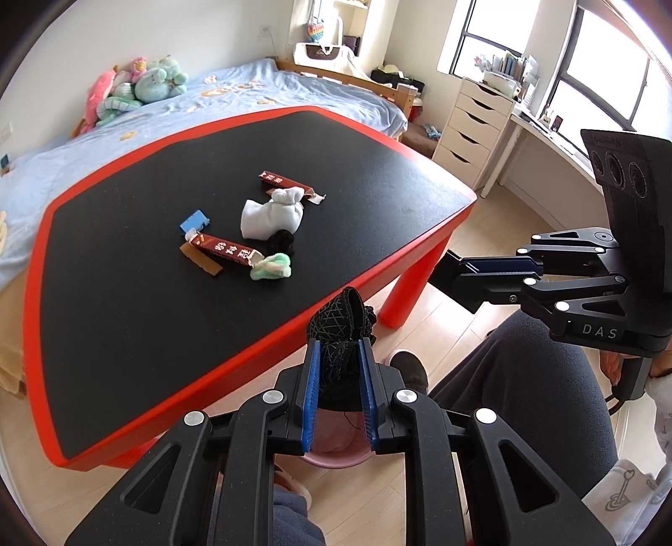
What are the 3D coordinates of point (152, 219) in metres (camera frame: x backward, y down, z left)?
(-0.251, -0.080, 0.231)

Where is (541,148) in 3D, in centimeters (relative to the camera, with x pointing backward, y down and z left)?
(-122.9, -97.3, -145.6)

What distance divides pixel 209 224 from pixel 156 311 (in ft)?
0.382

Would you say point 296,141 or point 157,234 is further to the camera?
point 296,141

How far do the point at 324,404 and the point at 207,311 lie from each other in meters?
0.135

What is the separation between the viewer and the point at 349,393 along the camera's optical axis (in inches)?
4.73

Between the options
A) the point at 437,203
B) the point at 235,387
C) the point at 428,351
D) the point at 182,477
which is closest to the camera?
the point at 182,477

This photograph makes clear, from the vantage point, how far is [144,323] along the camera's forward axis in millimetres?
179

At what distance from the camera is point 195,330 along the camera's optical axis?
0.188m

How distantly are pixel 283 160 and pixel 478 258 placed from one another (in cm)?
32.9

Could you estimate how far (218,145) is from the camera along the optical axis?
0.378 m

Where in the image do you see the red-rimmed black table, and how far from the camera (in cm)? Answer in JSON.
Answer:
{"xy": [126, 336], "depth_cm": 16.8}

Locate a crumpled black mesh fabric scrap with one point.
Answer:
[342,324]

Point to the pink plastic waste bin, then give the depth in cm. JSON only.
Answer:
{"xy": [336, 445], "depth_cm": 50.5}

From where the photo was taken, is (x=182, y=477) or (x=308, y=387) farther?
(x=308, y=387)

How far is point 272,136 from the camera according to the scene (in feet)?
1.364

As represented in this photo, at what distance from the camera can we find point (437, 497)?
0.129ft

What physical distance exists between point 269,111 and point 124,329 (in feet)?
1.879

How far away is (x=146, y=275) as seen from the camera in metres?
0.207

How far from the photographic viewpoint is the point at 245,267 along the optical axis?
0.233 meters
